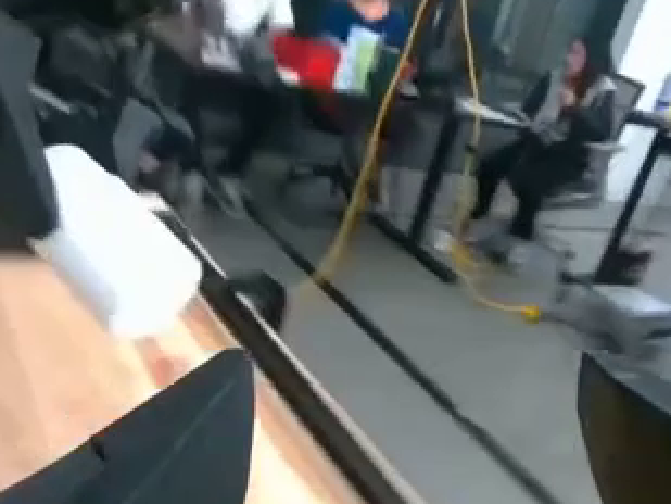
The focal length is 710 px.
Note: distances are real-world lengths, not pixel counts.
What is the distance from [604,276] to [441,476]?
6.323ft

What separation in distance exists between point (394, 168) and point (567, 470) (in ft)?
6.280

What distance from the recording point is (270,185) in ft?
12.329

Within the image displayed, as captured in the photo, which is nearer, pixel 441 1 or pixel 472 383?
pixel 472 383

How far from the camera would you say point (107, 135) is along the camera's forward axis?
0.950 ft

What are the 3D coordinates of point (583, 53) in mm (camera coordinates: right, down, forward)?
(1144, -917, 3220)

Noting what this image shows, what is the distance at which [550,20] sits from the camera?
4276 mm

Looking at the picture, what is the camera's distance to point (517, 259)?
3.600m

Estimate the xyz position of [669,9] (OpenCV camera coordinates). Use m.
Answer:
(2.097, -1.517, 4.340)

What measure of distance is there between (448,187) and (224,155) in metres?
1.233

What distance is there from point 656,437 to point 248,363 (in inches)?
2.16

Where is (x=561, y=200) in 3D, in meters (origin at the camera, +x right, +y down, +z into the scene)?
(1.116, -0.251, 3.446)

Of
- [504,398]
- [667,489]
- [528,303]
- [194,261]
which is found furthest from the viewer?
[528,303]

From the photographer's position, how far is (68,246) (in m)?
0.241

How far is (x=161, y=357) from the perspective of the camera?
591 millimetres

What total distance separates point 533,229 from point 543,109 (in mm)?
599

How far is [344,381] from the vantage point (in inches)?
86.90

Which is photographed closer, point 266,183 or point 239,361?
point 239,361

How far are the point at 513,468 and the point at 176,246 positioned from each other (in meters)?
1.973

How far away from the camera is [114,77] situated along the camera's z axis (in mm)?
304

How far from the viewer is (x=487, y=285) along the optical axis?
128.81 inches

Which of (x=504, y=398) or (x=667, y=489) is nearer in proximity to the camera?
(x=667, y=489)

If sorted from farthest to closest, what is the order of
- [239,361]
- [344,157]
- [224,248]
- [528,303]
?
[344,157] > [528,303] > [224,248] > [239,361]
